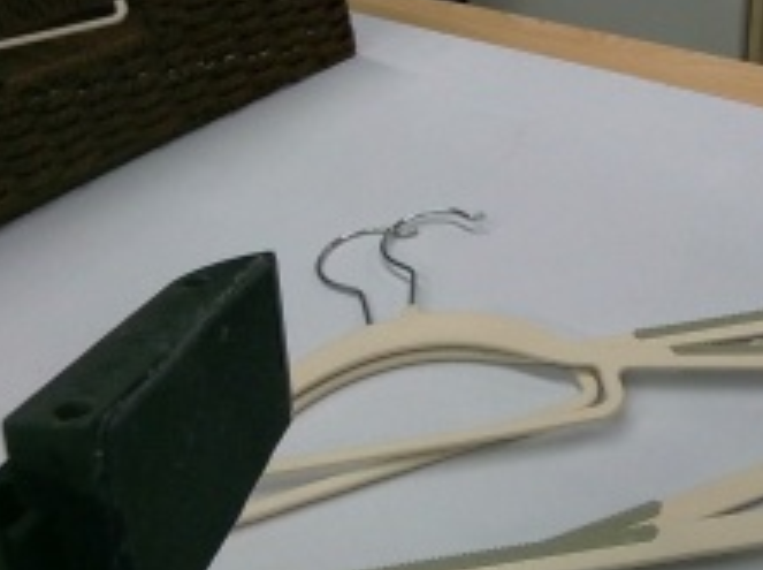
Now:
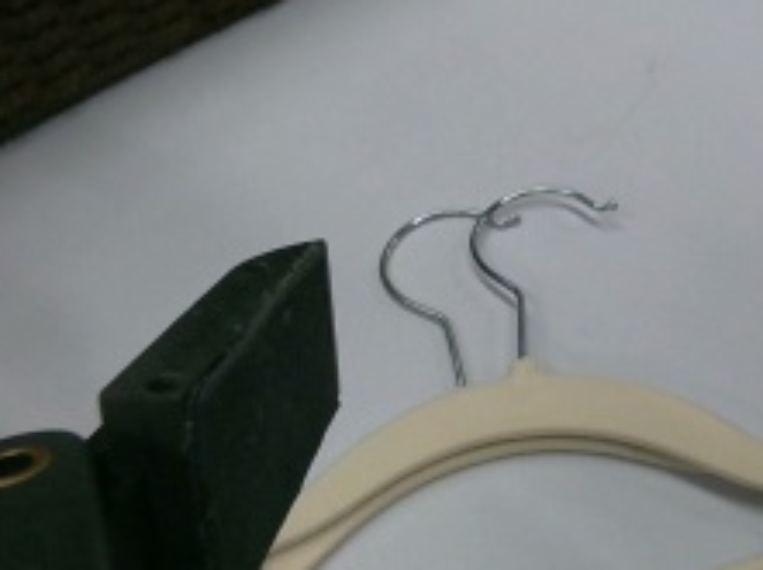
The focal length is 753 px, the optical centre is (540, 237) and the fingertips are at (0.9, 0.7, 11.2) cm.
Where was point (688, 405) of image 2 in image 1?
[522, 325]
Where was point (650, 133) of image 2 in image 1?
[516, 173]
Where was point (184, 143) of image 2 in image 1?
[173, 200]
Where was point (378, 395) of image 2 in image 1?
[311, 336]
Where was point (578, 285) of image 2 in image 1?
[458, 266]
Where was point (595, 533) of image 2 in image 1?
[453, 401]
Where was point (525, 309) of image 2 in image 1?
[417, 283]
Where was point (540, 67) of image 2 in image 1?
[439, 137]
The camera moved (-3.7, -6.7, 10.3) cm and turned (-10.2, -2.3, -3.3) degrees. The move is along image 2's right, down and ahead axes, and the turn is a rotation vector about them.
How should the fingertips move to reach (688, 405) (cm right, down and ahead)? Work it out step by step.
In image 1: (522, 325)
Lens distortion: small
With the camera's turn undone = (522, 325) rotated by (10.2, 2.3, 3.3) degrees = (551, 190)
Shift in y = 190 - 405 = -215 px
Pixels from centre = 190 - 237 = -47 px
Depth = (focal length * move down - pixels from centre * move ahead) / shift = (753 * (-6.7) - (-47) * 10.3) / (-215) = (-5045.1 - (-484.1)) / (-215) = -4561 / (-215) = 21.2 cm
Right of the camera = (x - centre x) * depth / focal length = (688 - 540) * 21.2 / 753 = 4.2 cm
Down from the camera = (y - centre y) * depth / focal length = (405 - 237) * 21.2 / 753 = 4.7 cm
From the fingertips = (right, down, depth) - fingertips = (4.2, 4.7, 21.2) - (0.9, 0.7, 11.2) = (3.3, 4.0, 10.0) cm
Between the fingers? no
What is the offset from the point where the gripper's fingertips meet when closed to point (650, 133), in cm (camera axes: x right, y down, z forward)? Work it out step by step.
In image 1: (516, 173)
Lens distortion: small
With the camera's turn undone = (516, 173) rotated by (10.2, 2.3, 3.3) degrees = (554, 34)
Shift in y = 34 - 133 = -99 px
Pixels from centre = 34 - 237 = -203 px
Depth = (focal length * move down - pixels from centre * move ahead) / shift = (753 * (-6.7) - (-203) * 10.3) / (-99) = (-5045.1 - (-2090.9)) / (-99) = -2954.2 / (-99) = 29.8 cm
Right of the camera = (x - centre x) * depth / focal length = (650 - 540) * 29.8 / 753 = 4.4 cm
Down from the camera = (y - centre y) * depth / focal length = (133 - 237) * 29.8 / 753 = -4.1 cm
From the fingertips = (right, down, depth) - fingertips = (4.4, -4.1, 29.8) - (0.9, 0.7, 11.2) = (3.5, -4.8, 18.6) cm
Between the fingers? no
